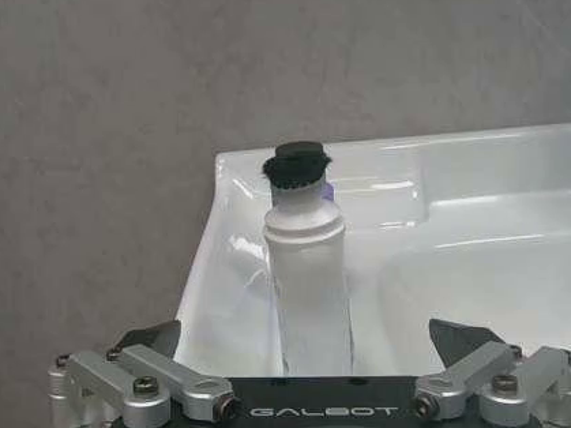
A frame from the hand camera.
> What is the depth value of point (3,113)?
55.6cm.
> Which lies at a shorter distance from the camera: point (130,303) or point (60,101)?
Point (60,101).
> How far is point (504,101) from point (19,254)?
57.2cm.
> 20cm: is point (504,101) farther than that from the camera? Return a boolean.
True
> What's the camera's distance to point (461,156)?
56.5cm.
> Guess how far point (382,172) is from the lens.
56.1cm.
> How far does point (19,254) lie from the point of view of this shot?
61.8cm.
